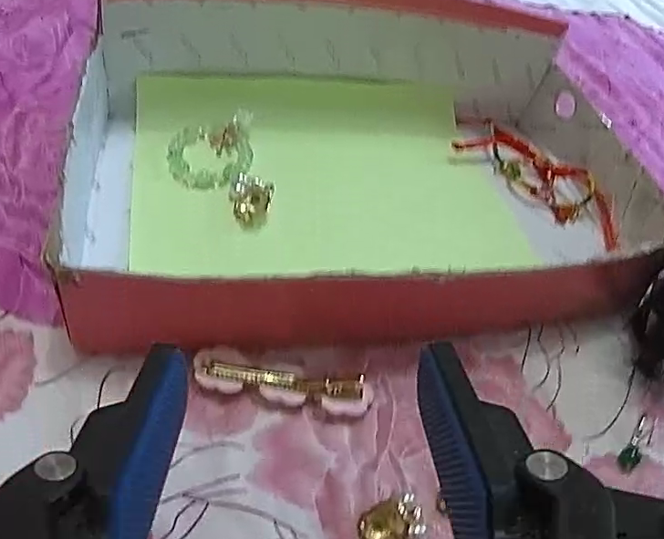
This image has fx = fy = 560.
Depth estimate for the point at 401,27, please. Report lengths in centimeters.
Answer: Around 28.6 cm.
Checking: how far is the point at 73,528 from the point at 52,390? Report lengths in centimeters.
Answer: About 12.6 cm, straight-line.
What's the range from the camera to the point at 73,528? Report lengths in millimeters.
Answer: I'd estimate 67 mm.
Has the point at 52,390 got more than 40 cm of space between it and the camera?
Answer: No
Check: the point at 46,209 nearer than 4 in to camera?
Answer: No
